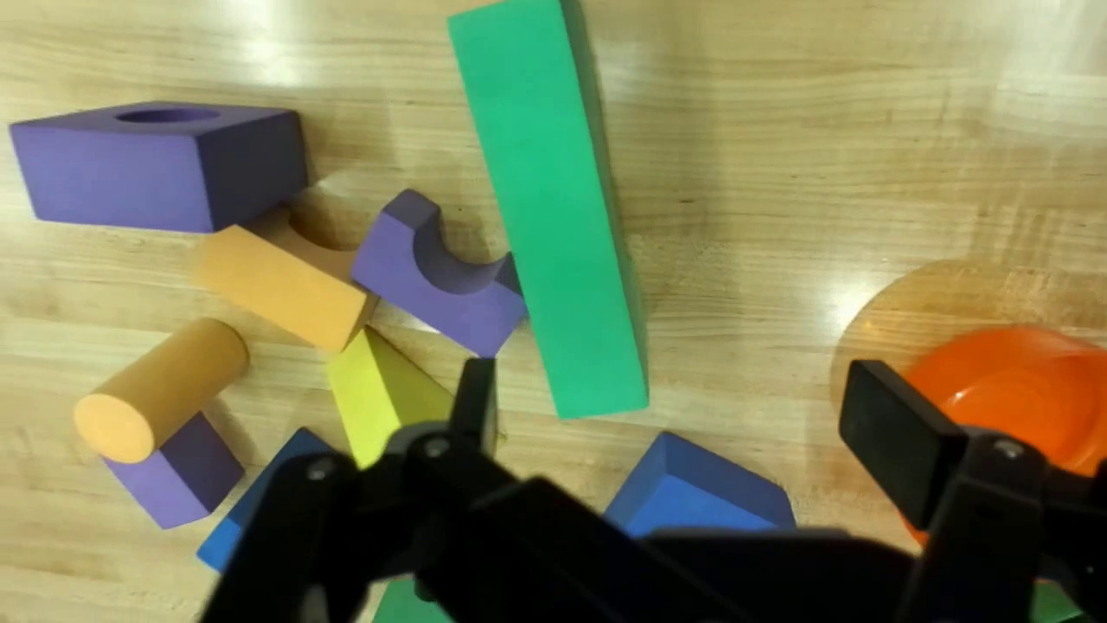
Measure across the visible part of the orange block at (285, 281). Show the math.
Actual span ≈ 4.1 cm
Edge pixels: (266, 318), (308, 240)
Apparent span = √((308 - 266)² + (318 - 240)²) = 89 px
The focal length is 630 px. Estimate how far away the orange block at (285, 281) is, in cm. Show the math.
Distance = focal length × actual span / apparent span = 630 × 4.1 / 89 = 29.0 cm
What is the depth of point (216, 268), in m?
0.289
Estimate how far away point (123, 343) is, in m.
0.363
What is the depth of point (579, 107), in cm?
20.2
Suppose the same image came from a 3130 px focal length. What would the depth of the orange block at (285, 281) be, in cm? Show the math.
Distance = focal length × actual span / apparent span = 3130 × 4.1 / 89 = 144.2 cm
